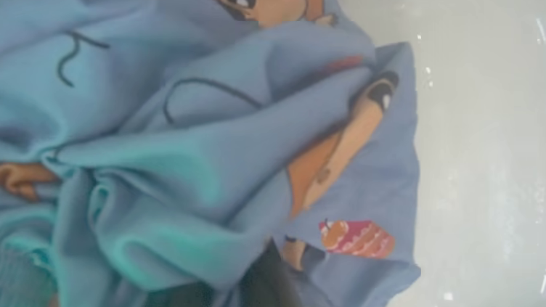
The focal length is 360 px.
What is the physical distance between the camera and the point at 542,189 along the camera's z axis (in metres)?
0.17

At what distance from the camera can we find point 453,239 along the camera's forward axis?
16.6 centimetres

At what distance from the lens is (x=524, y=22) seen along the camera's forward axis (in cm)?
15.2

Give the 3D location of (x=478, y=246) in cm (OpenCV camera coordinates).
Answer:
(9.4, 4.3, 16.9)

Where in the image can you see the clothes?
(178, 122)

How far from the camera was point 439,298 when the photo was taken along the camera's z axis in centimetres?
17.0

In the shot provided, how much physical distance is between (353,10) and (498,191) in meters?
0.10

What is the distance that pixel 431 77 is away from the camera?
151 mm

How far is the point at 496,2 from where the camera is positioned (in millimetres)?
149

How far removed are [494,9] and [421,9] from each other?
0.102ft

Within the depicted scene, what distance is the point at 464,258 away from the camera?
0.555ft

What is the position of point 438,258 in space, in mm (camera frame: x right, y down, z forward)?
(75, 48, 166)

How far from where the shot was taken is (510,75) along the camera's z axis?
15.7cm

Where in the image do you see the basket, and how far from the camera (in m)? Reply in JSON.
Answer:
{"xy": [496, 136], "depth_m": 0.161}
